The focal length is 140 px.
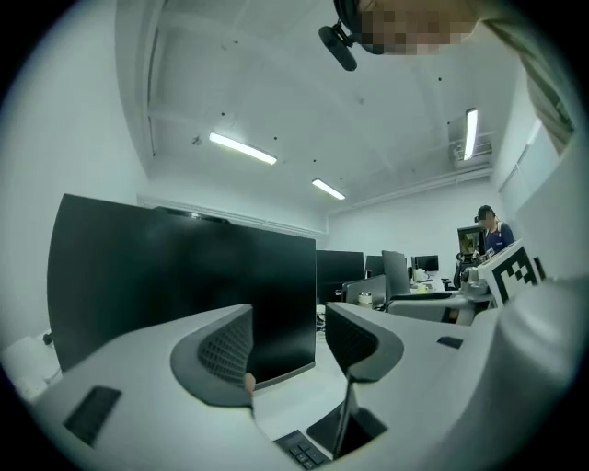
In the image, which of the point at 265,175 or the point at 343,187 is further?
the point at 343,187

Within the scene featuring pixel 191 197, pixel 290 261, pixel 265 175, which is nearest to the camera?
pixel 290 261

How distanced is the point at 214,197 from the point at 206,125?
1466mm

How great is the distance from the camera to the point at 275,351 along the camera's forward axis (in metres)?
0.223

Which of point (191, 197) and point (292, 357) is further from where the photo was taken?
point (191, 197)

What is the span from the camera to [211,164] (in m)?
2.777

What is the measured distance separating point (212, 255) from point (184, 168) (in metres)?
3.484

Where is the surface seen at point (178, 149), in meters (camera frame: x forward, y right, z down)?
(2.176, -2.475, -1.872)

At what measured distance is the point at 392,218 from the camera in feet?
10.598

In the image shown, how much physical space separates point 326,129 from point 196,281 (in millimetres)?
2917

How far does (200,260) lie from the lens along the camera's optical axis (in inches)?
7.28

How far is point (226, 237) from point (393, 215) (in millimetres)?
4133

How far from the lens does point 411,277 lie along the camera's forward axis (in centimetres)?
149.4

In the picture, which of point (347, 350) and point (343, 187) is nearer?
point (347, 350)

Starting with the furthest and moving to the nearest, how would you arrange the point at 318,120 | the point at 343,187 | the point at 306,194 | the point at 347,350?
1. the point at 306,194
2. the point at 343,187
3. the point at 318,120
4. the point at 347,350

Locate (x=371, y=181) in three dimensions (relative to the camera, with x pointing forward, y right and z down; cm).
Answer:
(350.0, 222.6, -155.9)

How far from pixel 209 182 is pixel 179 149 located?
3.345 feet

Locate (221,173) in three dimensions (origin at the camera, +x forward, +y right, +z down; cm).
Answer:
(288.6, -168.7, -148.0)

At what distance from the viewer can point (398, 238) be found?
3.051m

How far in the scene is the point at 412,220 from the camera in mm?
2828

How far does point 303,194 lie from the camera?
4312 millimetres

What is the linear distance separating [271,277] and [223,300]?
9.2cm

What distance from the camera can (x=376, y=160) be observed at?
2.723 metres
